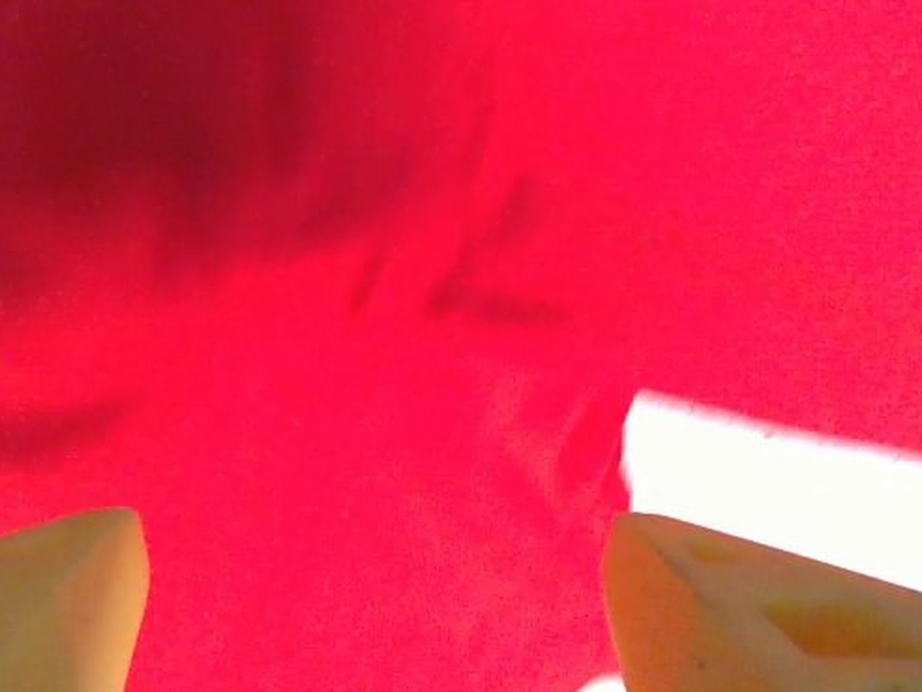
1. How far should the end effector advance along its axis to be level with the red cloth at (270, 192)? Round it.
about 7 cm
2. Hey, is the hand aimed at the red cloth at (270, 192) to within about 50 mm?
yes
